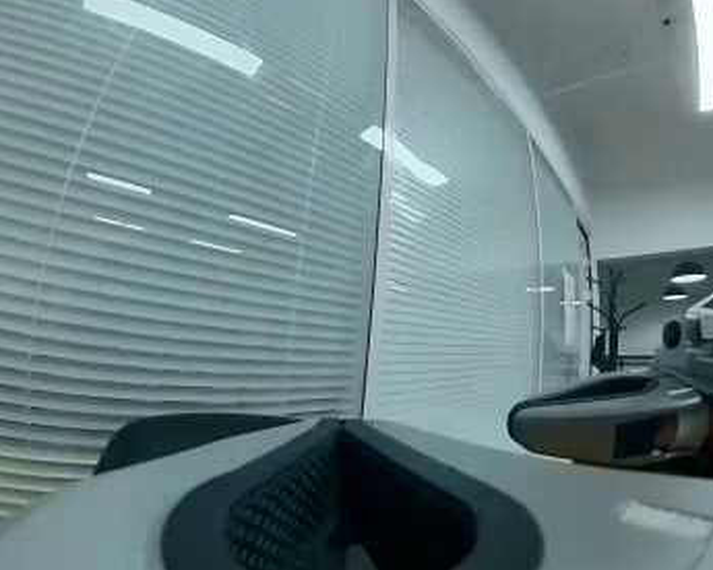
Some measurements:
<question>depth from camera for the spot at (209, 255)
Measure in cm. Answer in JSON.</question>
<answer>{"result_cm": 42.3}</answer>
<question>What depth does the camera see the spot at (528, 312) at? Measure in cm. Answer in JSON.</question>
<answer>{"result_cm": 124.2}</answer>
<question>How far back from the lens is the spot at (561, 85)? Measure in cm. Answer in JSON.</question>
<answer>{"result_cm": 201.5}</answer>
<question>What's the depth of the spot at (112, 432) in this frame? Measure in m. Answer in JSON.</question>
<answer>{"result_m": 0.312}</answer>
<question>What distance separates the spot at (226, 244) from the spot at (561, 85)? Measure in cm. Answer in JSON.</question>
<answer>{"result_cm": 287.5}</answer>
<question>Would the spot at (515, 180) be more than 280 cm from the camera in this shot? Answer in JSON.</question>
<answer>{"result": false}</answer>
